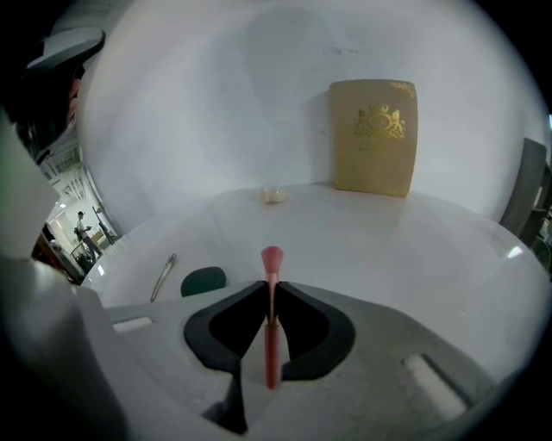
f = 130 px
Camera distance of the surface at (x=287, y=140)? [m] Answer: 0.28 m
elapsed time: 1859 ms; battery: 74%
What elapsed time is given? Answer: The elapsed time given is 1859 ms.
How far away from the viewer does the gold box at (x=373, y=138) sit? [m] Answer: 0.18 m
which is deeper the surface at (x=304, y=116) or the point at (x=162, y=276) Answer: The surface at (x=304, y=116)
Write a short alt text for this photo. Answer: A black robot gripper holds a pink brush over a white table with a few small items and an upright gold item with a crest on it.
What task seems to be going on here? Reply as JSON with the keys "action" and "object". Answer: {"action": "holding or moving with a gripper", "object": "pink brush"}
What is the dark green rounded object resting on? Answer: The white tabletop
